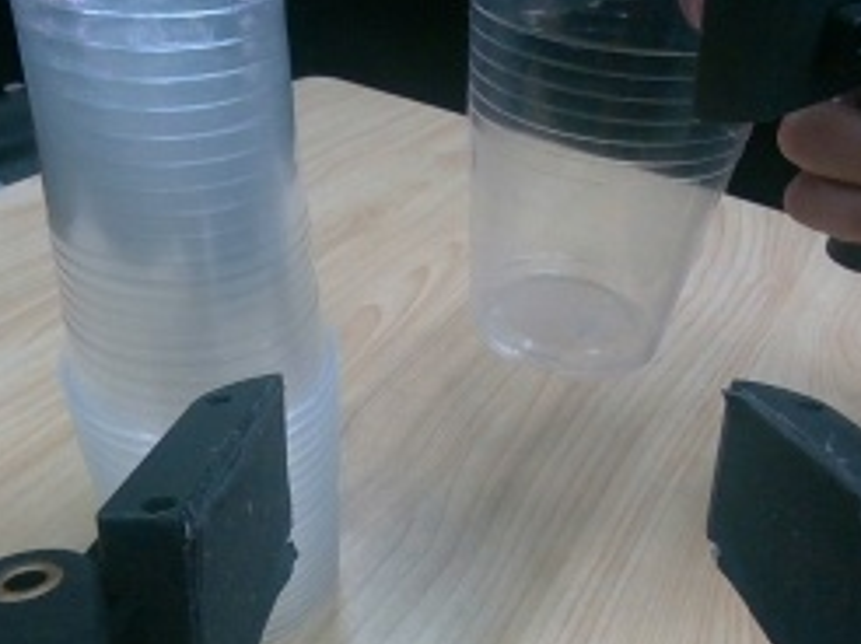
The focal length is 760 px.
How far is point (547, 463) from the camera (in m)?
0.312
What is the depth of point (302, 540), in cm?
21.8
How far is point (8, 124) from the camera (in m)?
1.914
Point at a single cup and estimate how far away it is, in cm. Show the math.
Position in the image: (586, 201)
Endpoints: (470, 182), (726, 182)
Size in the image = 726 - 470 = 256 px
Physical size ~ 5.3 cm
Depth = focal length * physical size / size in the image = 760 * 5.3 / 256 = 15.7 cm
